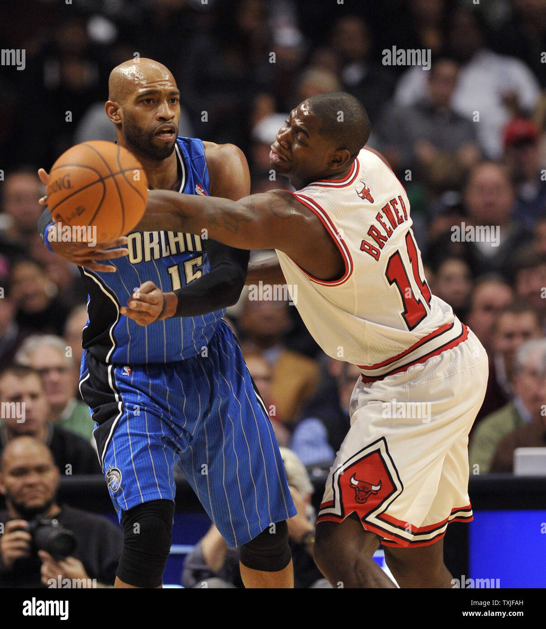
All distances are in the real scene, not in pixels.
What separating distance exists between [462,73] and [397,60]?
2.09ft

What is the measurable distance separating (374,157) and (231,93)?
198 inches

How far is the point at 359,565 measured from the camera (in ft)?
10.7

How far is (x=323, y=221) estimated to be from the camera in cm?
325

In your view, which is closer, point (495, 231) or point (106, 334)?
point (106, 334)

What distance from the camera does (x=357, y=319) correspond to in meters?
3.42

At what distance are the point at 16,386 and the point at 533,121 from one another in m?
5.62

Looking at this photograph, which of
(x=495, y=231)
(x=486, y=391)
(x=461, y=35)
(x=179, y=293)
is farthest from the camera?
(x=461, y=35)

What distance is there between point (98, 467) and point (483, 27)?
6245 millimetres

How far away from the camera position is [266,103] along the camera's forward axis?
26.5ft

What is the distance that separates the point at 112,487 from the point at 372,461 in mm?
956

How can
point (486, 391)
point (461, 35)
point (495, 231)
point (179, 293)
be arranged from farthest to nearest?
point (461, 35)
point (495, 231)
point (486, 391)
point (179, 293)

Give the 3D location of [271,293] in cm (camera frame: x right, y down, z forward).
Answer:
(-1, -15, 650)

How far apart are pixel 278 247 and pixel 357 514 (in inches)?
40.3

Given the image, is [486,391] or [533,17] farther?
[533,17]

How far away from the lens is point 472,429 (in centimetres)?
589

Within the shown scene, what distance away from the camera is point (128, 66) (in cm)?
340

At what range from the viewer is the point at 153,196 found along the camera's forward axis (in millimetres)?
3096

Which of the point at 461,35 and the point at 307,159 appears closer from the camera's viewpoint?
the point at 307,159

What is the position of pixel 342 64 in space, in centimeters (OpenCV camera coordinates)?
(67, -239, 873)

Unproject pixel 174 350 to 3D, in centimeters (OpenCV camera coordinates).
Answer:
(-38, 14, 353)

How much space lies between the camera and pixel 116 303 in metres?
3.48

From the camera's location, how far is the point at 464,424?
138 inches
